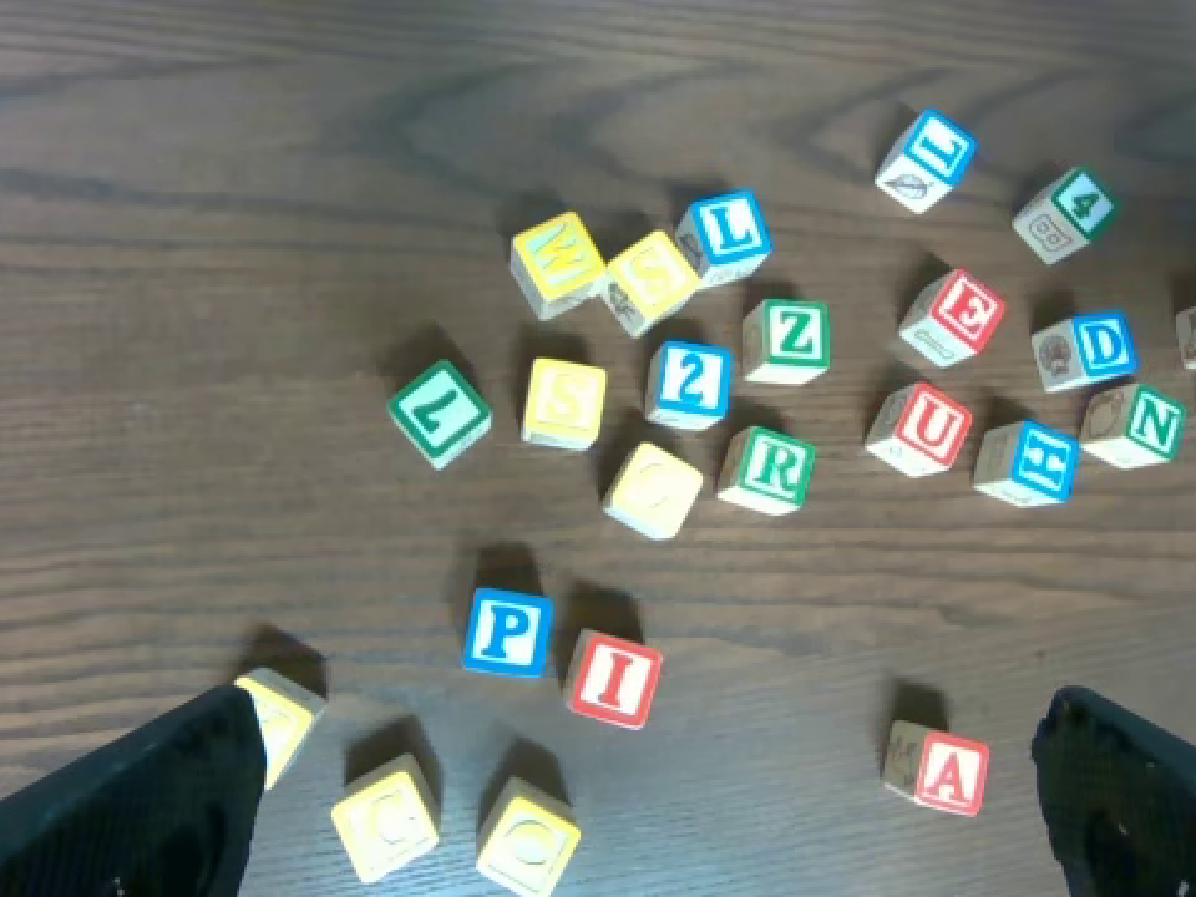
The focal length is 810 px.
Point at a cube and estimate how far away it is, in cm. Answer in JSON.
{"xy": [925, 163], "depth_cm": 37.9}
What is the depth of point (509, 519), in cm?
34.6
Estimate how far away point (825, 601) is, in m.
0.37
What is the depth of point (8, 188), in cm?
32.8
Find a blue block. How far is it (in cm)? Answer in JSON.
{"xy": [512, 614], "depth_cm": 31.1}
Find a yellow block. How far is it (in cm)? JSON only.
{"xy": [382, 821], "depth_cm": 29.1}
